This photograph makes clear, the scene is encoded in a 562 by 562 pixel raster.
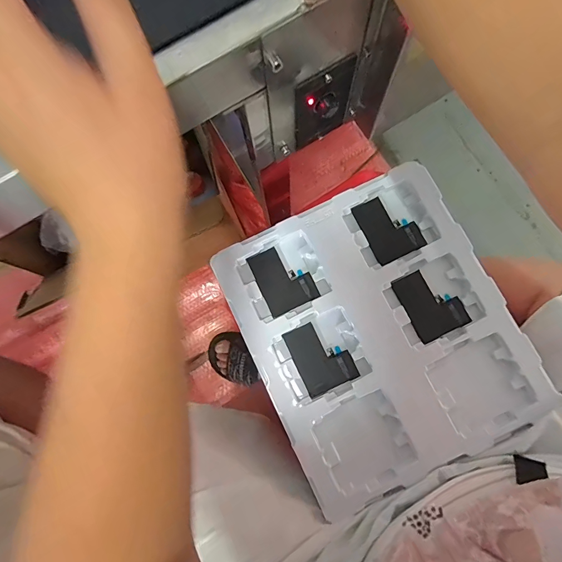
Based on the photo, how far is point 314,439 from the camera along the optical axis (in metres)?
0.388

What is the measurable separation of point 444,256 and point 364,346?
0.141 m

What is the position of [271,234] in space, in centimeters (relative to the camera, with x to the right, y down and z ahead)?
(-1.1, -5.5, 42.4)

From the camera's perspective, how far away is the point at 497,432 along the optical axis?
379mm

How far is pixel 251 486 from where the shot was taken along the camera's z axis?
37.3 cm

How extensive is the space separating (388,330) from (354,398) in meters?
0.084

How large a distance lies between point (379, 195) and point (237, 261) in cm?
18.8

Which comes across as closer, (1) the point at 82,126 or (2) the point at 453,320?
(1) the point at 82,126

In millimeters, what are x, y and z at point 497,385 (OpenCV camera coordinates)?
(238, 115, 392)

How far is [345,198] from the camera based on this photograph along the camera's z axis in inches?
16.63

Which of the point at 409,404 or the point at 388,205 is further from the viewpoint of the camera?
the point at 388,205

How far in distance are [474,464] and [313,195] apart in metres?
0.778

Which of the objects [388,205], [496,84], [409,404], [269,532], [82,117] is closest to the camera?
[82,117]

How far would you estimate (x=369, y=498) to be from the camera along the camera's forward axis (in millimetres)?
372

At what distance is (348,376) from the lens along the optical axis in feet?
1.306

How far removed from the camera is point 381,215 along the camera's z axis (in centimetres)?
42.6

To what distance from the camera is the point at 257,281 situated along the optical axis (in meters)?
0.421

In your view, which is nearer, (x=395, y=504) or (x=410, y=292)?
(x=395, y=504)

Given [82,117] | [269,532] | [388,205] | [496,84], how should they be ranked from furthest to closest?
[388,205], [269,532], [496,84], [82,117]

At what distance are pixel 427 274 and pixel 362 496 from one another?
0.251 metres

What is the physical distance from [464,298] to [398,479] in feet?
0.689

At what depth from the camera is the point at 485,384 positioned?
0.394 m

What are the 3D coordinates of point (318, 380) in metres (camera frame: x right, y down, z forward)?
(0.041, 0.112, 0.400)
